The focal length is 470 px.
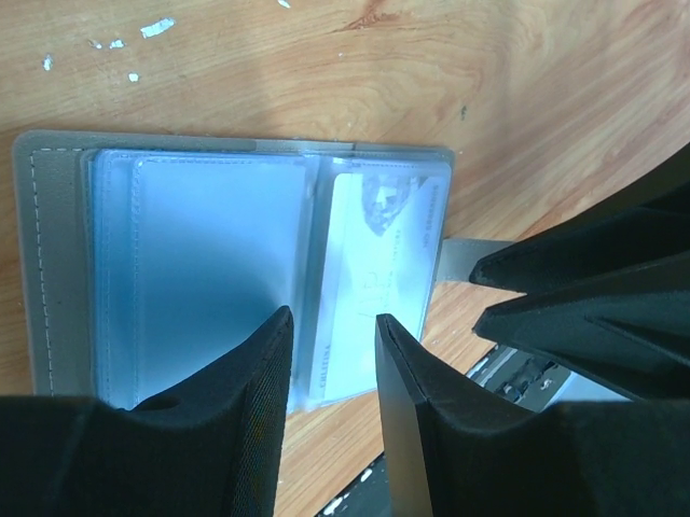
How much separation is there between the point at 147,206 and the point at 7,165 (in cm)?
3.0

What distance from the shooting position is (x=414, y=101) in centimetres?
18.0

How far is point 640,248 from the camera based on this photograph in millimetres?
174

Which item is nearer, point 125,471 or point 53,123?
point 125,471

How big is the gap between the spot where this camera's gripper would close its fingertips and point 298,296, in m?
0.015

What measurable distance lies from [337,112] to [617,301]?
109 mm

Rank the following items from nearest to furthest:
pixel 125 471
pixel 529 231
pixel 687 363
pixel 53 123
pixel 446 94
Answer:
pixel 125 471 < pixel 53 123 < pixel 687 363 < pixel 446 94 < pixel 529 231

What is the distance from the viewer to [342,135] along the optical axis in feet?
0.529

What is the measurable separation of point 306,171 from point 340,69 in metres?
0.039

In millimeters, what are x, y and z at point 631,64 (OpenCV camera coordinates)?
(188, -128, 308)

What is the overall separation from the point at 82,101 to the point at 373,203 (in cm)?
9.0

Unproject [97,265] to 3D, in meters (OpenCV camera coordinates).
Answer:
(-0.058, 0.002, 0.107)

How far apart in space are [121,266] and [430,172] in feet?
0.368

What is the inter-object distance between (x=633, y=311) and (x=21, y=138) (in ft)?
0.584

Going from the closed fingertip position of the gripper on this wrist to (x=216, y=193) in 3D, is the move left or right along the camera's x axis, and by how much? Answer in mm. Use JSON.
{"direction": "left", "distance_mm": 30}

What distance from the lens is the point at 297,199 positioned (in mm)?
139

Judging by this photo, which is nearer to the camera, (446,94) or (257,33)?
(257,33)

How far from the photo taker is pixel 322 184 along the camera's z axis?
0.145m

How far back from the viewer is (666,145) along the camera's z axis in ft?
1.353

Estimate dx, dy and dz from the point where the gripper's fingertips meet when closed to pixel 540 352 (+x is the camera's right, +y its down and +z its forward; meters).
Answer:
(0.075, 0.015, 0.022)

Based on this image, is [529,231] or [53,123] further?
[529,231]

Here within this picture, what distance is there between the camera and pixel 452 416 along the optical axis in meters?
0.069

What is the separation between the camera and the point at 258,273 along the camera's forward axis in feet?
0.450

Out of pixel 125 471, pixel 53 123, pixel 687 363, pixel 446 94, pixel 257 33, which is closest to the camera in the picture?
pixel 125 471

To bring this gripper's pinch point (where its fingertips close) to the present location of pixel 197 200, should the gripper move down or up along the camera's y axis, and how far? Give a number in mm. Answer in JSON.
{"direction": "up", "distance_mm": 35}

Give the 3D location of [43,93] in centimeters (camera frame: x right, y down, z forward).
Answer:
(-6.6, -3.6, 10.0)

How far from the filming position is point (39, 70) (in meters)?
0.099
